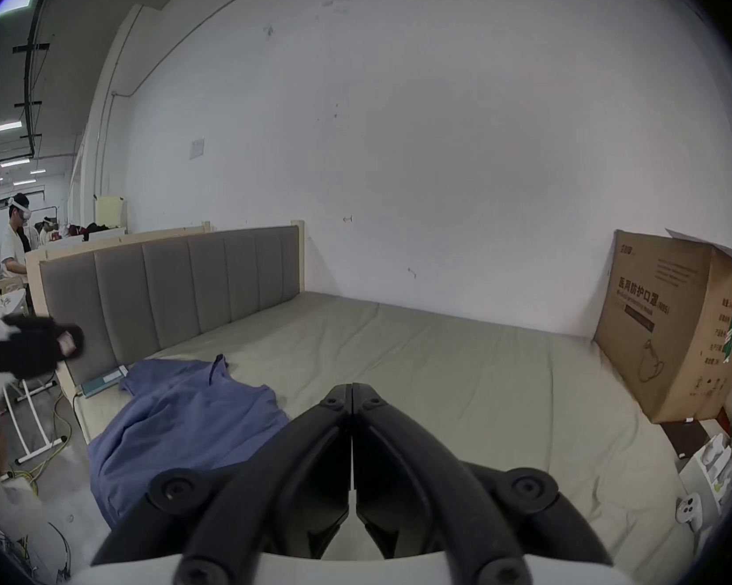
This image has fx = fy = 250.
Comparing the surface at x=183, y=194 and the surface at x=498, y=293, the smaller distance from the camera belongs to the surface at x=498, y=293.
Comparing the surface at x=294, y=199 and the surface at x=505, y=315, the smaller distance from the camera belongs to the surface at x=505, y=315.
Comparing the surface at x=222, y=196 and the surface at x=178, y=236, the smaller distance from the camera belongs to the surface at x=178, y=236.
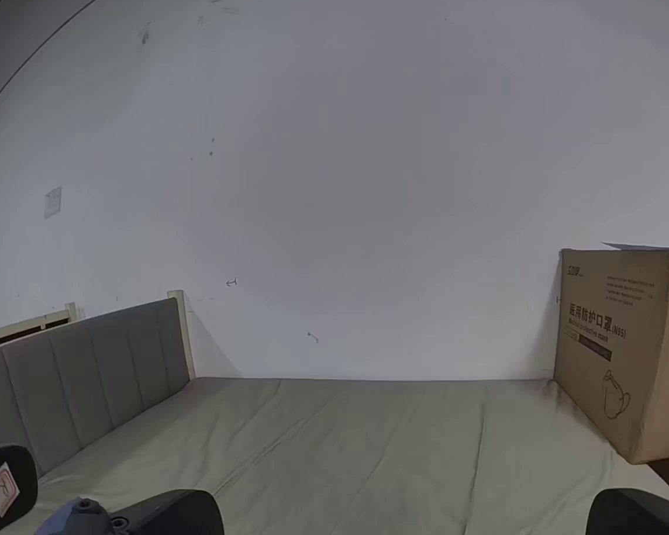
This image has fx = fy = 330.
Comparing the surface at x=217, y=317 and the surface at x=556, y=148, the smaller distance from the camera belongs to the surface at x=556, y=148.
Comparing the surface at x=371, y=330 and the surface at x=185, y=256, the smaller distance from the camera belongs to the surface at x=371, y=330.
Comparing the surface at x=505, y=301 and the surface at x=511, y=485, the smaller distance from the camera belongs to the surface at x=511, y=485.
